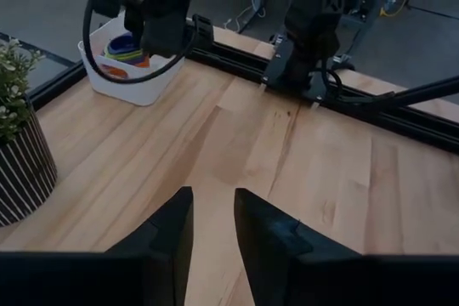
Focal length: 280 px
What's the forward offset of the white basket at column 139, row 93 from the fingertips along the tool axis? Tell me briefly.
About 37.6 centimetres along the axis.

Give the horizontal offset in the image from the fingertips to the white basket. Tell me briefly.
About 10.3 centimetres left.

